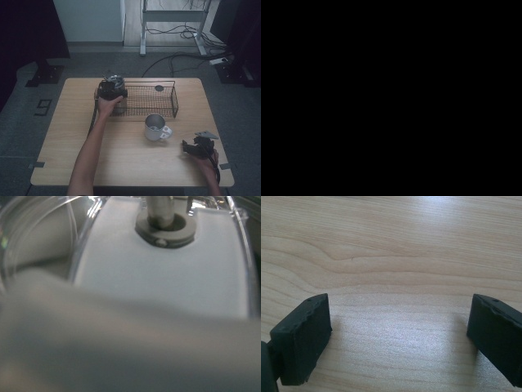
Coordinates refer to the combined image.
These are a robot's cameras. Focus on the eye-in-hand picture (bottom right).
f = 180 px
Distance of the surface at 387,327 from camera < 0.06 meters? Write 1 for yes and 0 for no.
0

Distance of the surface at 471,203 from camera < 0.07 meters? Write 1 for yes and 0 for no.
0

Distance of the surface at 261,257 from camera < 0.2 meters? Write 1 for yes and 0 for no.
1

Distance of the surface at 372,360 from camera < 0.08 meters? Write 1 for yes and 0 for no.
0

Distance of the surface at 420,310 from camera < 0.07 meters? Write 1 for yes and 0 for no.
0

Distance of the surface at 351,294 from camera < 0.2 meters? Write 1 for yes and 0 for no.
1

